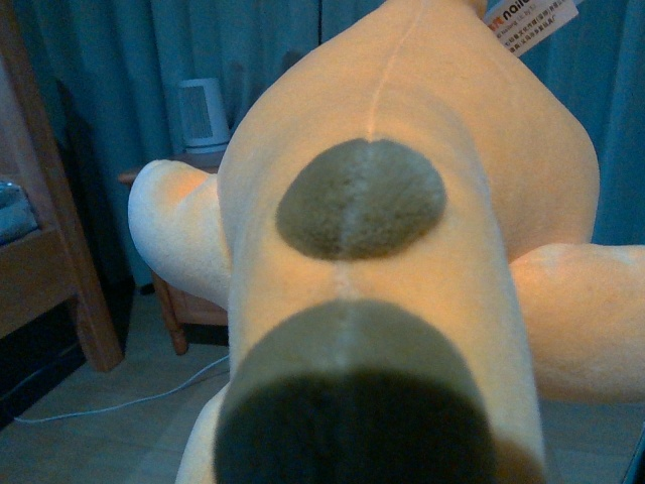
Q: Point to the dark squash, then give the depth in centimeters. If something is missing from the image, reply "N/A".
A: N/A
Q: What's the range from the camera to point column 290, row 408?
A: 6.5 cm
